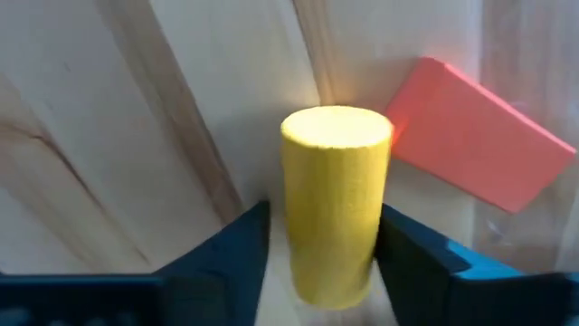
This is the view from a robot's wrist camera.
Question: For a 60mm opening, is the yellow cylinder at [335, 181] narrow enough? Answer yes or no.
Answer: Yes

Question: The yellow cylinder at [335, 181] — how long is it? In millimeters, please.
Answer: 64mm, roughly.

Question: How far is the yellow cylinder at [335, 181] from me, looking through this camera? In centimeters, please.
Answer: About 7.2cm.

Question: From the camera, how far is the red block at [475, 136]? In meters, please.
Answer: 0.088m.

